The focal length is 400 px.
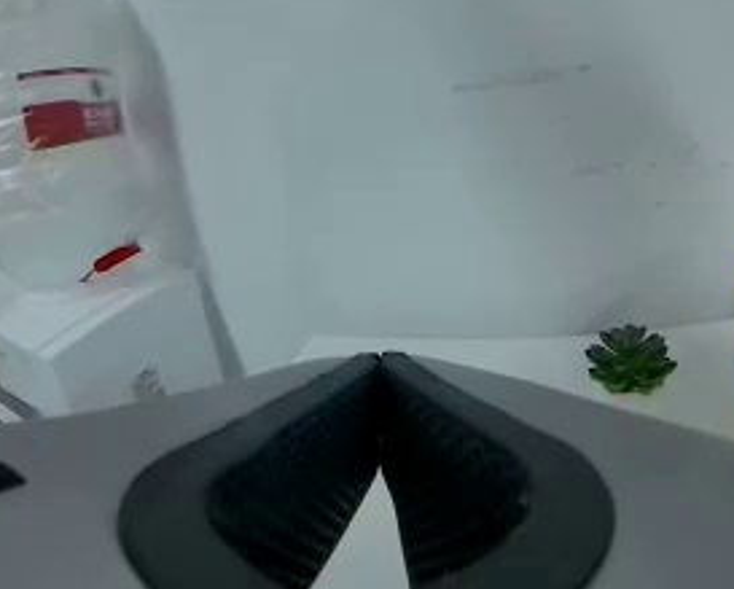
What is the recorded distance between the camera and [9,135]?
15.52 inches

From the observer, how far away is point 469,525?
8.2cm

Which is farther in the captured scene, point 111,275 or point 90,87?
point 111,275

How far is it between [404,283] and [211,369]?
388 mm

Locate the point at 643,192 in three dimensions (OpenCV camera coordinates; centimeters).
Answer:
(32.8, -10.1, 41.5)

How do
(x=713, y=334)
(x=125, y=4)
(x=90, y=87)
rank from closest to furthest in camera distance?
1. (x=713, y=334)
2. (x=90, y=87)
3. (x=125, y=4)

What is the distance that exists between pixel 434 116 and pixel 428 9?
131 millimetres

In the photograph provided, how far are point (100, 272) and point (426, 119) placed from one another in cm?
50.1

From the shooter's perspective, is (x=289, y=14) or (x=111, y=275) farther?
(x=111, y=275)

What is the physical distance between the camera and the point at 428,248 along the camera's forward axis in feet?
1.729

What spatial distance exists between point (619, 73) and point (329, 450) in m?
0.478

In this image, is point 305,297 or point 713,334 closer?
point 713,334

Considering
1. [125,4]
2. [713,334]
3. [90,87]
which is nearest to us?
[713,334]

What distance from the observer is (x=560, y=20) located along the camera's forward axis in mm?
351

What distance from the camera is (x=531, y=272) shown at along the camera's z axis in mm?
501

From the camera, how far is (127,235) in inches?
22.77

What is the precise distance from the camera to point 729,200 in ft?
1.267

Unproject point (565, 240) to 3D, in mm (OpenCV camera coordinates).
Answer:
(244, -56, 470)

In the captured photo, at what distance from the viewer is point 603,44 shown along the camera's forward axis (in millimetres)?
350

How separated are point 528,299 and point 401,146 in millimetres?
257

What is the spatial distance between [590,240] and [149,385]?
63.4 cm

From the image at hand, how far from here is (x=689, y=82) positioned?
34.0cm

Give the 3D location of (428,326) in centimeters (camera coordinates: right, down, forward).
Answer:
(8.5, 4.6, 58.0)
